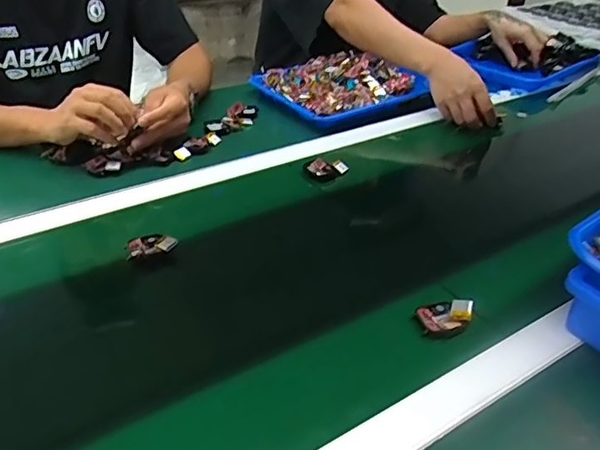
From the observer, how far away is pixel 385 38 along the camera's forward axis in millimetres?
930

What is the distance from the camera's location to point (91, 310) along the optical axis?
3.605 ft

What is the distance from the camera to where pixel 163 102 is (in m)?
0.763

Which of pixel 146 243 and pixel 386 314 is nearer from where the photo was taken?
pixel 386 314

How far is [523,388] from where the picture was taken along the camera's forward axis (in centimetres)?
44.2

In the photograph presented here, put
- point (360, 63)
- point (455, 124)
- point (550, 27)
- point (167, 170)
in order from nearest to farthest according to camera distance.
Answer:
point (167, 170) < point (455, 124) < point (360, 63) < point (550, 27)

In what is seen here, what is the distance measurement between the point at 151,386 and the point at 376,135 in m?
0.721

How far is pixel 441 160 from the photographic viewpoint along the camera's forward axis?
3.097 ft

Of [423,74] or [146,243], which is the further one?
[423,74]

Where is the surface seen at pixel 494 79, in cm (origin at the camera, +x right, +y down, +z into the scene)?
(39.3, -29.6, 106.1)

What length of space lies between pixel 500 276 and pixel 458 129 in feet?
1.266

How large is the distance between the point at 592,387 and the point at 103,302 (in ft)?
3.080

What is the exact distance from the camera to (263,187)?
2.515ft

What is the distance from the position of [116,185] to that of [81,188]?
0.046m

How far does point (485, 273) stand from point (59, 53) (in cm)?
81.8

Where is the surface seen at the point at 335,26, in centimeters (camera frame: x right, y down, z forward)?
(6.8, -38.0, 99.4)

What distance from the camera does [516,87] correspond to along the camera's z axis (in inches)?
40.22

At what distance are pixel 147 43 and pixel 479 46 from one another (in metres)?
0.720

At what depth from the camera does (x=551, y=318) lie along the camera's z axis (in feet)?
1.687

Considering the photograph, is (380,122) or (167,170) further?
(380,122)

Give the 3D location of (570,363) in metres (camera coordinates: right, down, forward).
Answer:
(0.243, 0.125, 0.473)

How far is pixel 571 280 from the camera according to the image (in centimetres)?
46.7

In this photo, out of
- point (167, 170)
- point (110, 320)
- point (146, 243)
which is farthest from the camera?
point (110, 320)
